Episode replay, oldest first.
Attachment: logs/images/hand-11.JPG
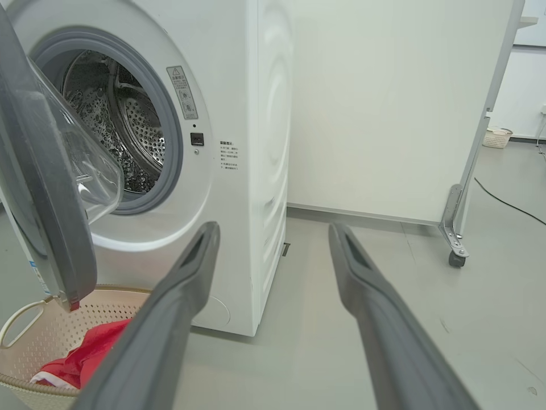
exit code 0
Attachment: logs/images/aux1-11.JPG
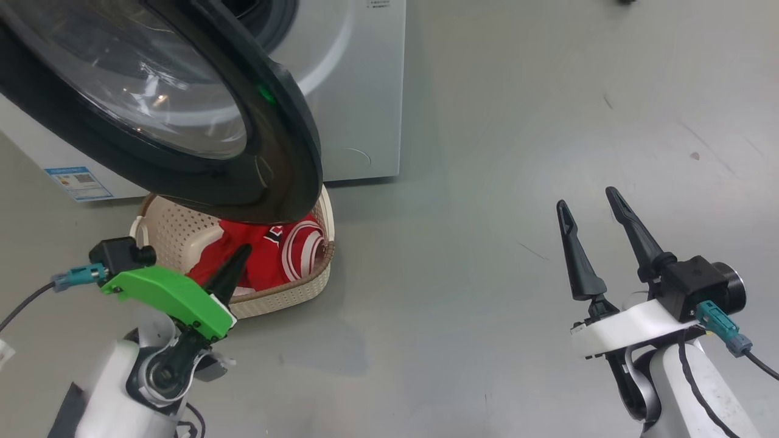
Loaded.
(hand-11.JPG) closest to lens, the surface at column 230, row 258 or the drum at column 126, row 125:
the surface at column 230, row 258
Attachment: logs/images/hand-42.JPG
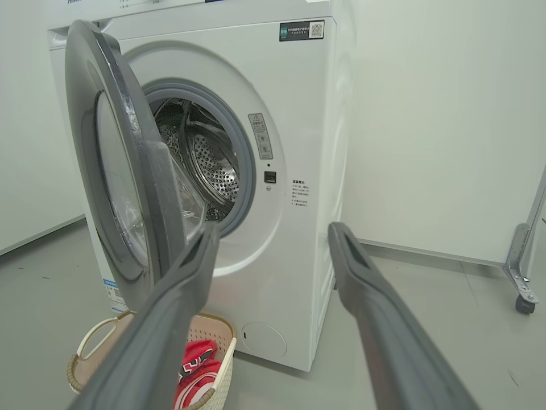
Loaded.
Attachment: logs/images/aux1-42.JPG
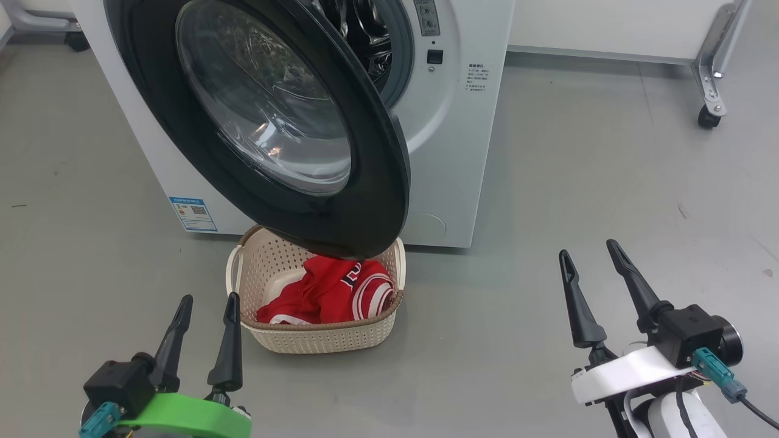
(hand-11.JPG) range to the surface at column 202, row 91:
416 millimetres
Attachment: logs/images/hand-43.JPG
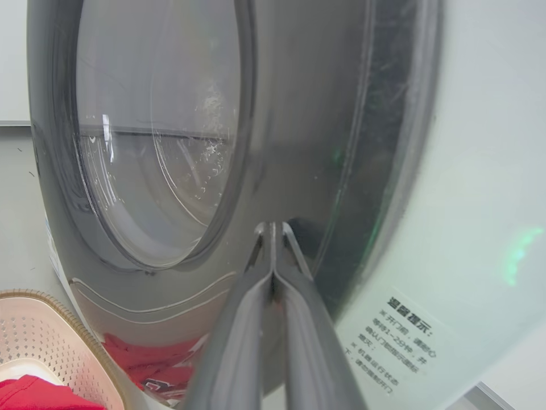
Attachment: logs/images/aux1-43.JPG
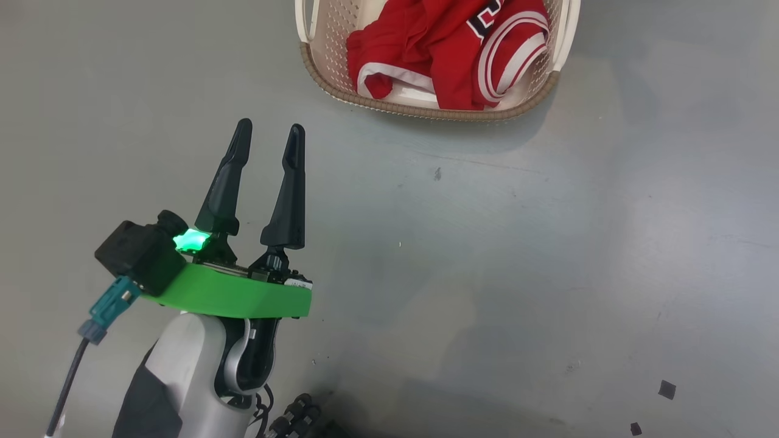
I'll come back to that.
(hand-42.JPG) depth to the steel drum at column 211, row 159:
970 millimetres
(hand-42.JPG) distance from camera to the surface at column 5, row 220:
1008 millimetres
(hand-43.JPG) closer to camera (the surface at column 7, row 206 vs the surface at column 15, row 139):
the surface at column 7, row 206
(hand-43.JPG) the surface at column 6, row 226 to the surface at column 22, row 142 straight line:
485 millimetres
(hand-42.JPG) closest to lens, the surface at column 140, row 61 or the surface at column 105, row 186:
the surface at column 140, row 61
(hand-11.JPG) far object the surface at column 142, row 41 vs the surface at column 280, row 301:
the surface at column 280, row 301
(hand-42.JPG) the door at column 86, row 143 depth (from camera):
572 millimetres
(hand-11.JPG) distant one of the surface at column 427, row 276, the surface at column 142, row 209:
the surface at column 427, row 276
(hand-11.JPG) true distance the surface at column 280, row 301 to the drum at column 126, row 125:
721 millimetres
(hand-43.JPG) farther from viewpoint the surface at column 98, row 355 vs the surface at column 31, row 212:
the surface at column 31, row 212
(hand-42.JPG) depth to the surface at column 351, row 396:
583 millimetres
